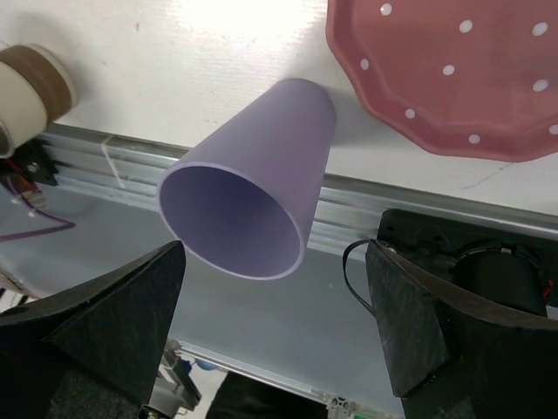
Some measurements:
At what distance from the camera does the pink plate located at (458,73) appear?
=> Roughly 20.3 centimetres from the viewpoint.
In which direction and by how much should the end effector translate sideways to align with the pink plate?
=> For the pink plate: 10.8 centimetres to the right.
